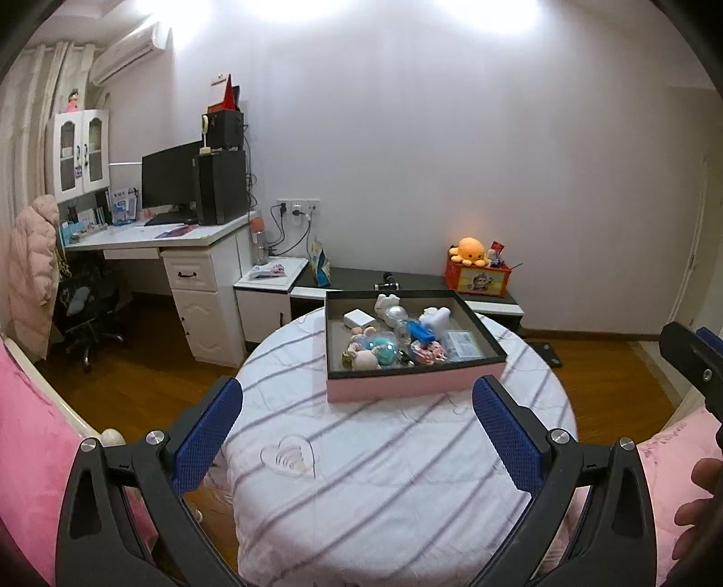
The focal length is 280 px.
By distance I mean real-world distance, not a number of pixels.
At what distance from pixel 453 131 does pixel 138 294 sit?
2.65 metres

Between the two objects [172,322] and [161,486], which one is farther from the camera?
[172,322]

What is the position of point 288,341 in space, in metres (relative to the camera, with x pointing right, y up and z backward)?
(-0.121, -0.080, -0.494)

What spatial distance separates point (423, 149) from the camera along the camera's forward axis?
4.146ft

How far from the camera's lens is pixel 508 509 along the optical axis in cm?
21.1

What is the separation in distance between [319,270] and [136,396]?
1.22 m

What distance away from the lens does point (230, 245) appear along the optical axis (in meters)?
1.23

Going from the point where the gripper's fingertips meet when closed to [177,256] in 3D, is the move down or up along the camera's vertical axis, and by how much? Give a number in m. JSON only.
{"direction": "up", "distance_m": 0.221}

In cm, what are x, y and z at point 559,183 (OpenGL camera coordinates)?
(120.3, 67.3, -121.2)

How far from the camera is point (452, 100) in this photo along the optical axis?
3.657ft

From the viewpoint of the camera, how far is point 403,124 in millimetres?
1212

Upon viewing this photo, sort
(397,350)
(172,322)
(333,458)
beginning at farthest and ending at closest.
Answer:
1. (172,322)
2. (397,350)
3. (333,458)

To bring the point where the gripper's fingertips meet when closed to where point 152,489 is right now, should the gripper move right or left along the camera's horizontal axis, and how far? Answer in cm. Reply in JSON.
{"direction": "left", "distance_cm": 4.9}

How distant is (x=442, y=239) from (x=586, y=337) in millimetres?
1517

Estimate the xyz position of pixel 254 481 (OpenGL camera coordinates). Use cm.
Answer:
(-11.5, -21.1, -25.3)

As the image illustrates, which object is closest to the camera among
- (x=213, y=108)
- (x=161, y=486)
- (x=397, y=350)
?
(x=161, y=486)

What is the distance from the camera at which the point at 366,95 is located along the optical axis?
1.16 m

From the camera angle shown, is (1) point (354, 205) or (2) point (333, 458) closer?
(2) point (333, 458)

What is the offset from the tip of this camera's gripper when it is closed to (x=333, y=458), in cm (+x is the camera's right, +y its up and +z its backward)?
(-2.5, -15.7, -16.1)

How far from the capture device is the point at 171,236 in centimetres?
108.6

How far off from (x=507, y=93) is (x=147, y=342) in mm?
2653

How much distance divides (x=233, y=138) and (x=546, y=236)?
6.028 feet

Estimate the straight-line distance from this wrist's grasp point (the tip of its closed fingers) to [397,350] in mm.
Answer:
336

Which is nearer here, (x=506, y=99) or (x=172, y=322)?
(x=506, y=99)

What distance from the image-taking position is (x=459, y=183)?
1.32 meters

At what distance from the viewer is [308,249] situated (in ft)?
5.13

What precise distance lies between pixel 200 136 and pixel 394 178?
1.21m
